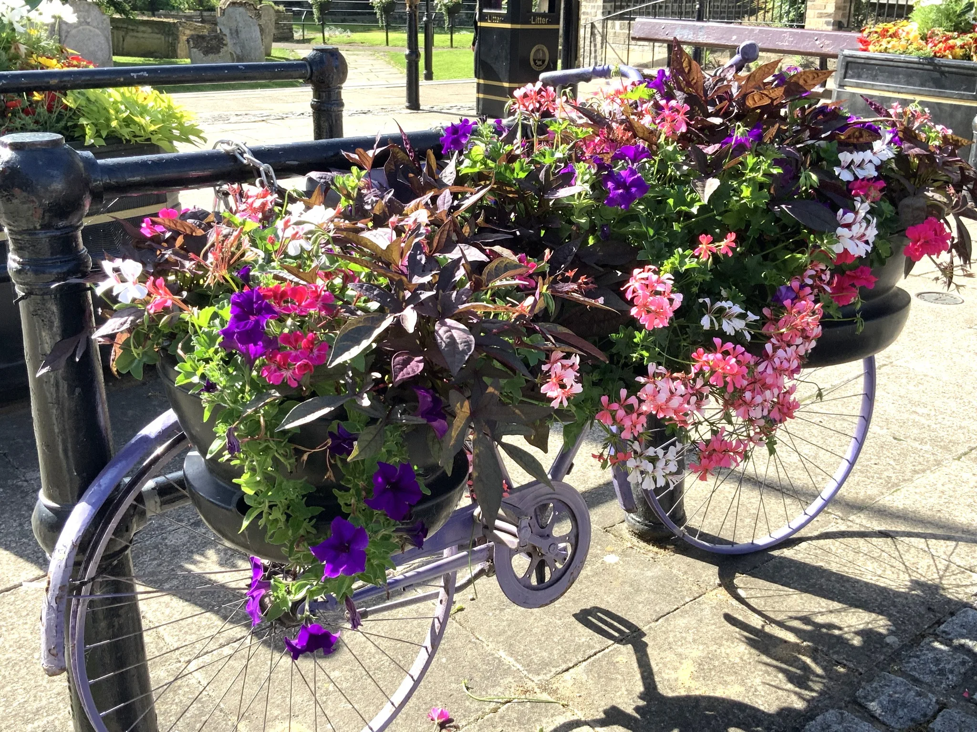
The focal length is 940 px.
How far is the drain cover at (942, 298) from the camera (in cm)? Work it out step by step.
Edges: (915, 296), (963, 300)
True span ≈ 31.9 cm
Span in the image = √((963 − 915)² + (300 − 296)²) = 48 px
Depth = focal length × true span / span in the image = 940 × 31.9 / 48 = 624.7 cm
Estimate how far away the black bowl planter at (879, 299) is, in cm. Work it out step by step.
Edges: (907, 240), (804, 366)
True span ≈ 44.5 cm
Span in the image = √((907 − 804)² + (366 − 240)²) = 163 px
Depth = focal length × true span / span in the image = 940 × 44.5 / 163 = 256.6 cm
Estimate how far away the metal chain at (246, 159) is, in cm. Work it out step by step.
Edges: (217, 140), (276, 189)
True span ≈ 16.3 cm
Span in the image = √((276 − 217)² + (189 − 140)²) = 77 px
Depth = focal length × true span / span in the image = 940 × 16.3 / 77 = 199.0 cm
